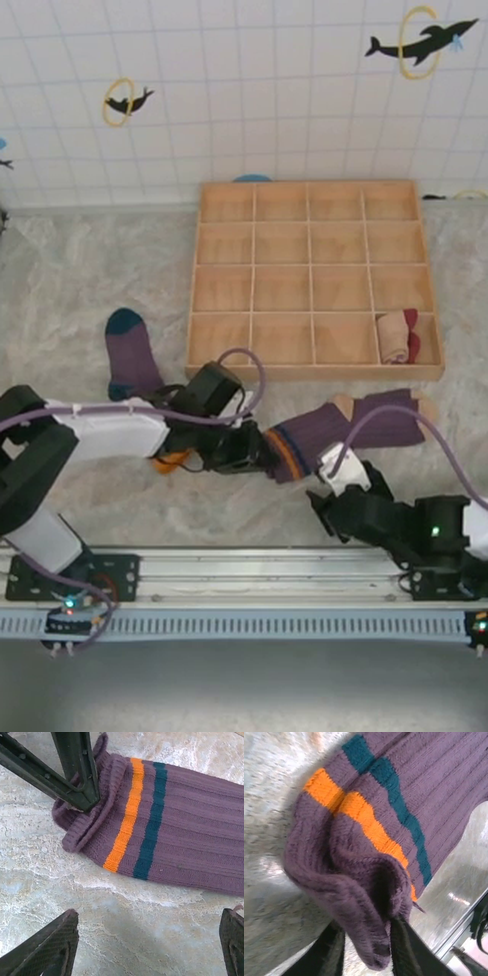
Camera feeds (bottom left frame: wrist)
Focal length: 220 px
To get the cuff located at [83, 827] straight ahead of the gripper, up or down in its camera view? up
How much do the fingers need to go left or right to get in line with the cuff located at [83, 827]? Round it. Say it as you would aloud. left: four centimetres
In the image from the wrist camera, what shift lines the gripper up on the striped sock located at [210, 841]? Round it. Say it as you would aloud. right: four centimetres, up: one centimetre
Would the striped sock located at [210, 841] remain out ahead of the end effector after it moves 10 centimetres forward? nope
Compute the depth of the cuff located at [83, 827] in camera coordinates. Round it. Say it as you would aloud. fourteen centimetres
